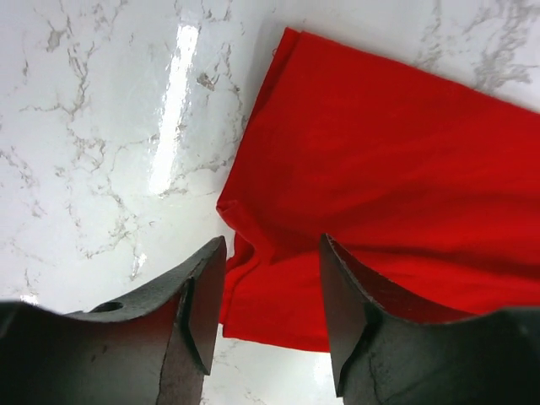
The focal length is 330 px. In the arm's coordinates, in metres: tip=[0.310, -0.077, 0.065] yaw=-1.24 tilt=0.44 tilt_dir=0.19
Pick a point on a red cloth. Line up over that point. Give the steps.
Red cloth: at (366, 149)
Going straight down, the gripper lands at: (265, 195)
Error right in the picture ≈ 0.058 m
Error up in the picture ≈ 0.028 m
Picture right, in the arm's axes = (cos(yaw), sin(yaw)) = (cos(-1.24), sin(-1.24)) = (0.325, -0.946)
Picture up, in the arm's axes = (-sin(yaw), cos(yaw)) = (0.946, 0.325)
Move = error right · picture right + error up · picture up = 0.058 · (0.325, -0.946) + 0.028 · (0.946, 0.325) = (0.045, -0.046) m
New position = tip + move = (0.310, -0.077) + (0.045, -0.046) = (0.355, -0.123) m
Distance to move = √(0.045² + (-0.046)²) = 0.064 m
Lined up to begin with (within 0.02 m)? 0.064 ≥ 0.02, so no
